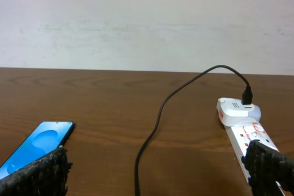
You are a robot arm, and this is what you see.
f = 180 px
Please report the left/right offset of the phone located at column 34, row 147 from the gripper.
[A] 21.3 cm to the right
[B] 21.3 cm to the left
[B]
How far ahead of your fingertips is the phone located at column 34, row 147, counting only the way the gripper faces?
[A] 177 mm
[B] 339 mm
[A]
